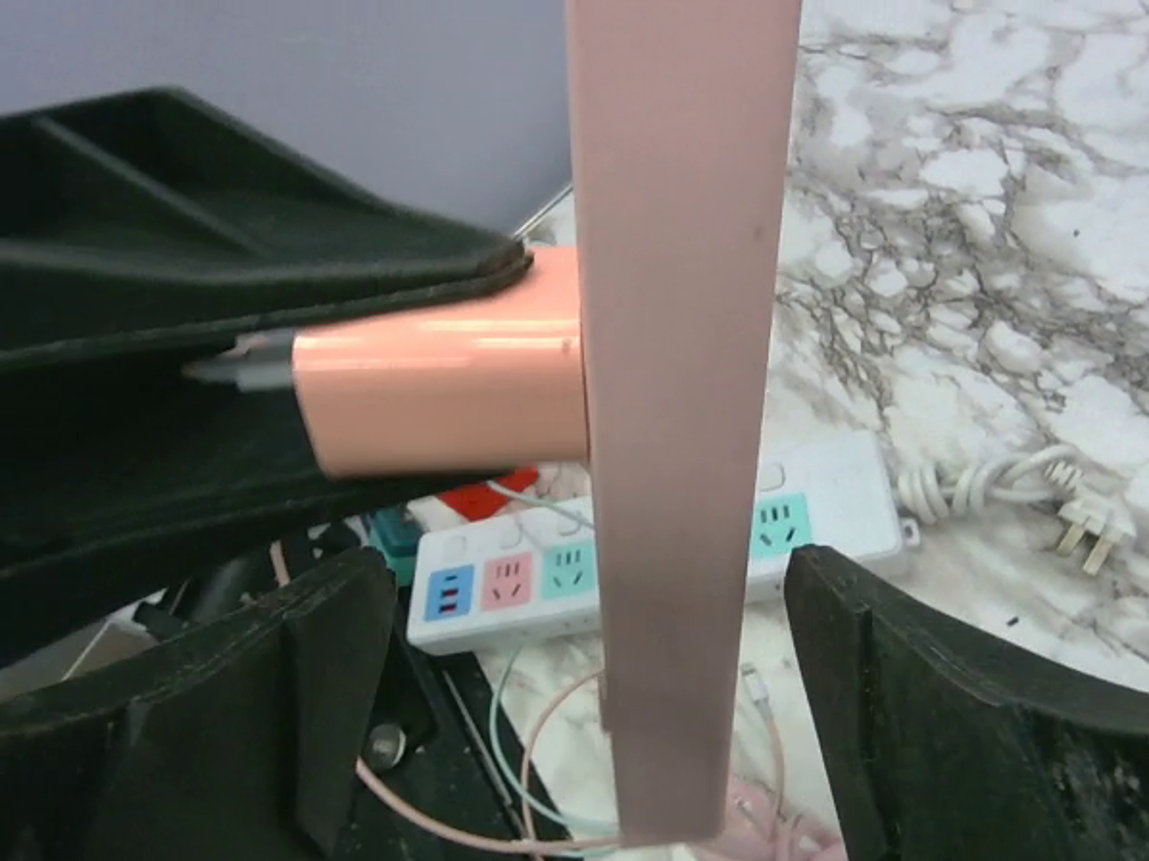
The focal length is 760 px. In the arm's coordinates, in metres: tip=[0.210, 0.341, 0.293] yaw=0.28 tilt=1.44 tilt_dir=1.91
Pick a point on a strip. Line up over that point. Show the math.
Strip: at (683, 385)
Where the gripper would land: (589, 565)
Offset right in the image: about 0.034 m
Offset up in the image: about 0.004 m
Image right, in the arm's axes = (cos(yaw), sin(yaw)) = (cos(0.28), sin(0.28)) = (0.961, 0.276)
Image up, in the arm's axes = (-sin(yaw), cos(yaw)) = (-0.276, 0.961)
Move = offset right * image right + offset up * image up = 0.034 * (0.961, 0.276) + 0.004 * (-0.276, 0.961) = (0.032, 0.013) m
New position = tip + move = (0.210, 0.341) + (0.032, 0.013) = (0.242, 0.354) m
Distance to move = sqrt(0.032^2 + 0.013^2) = 0.035 m
Lined up before the move (within 0.02 m)? 0.035 >= 0.02, so no
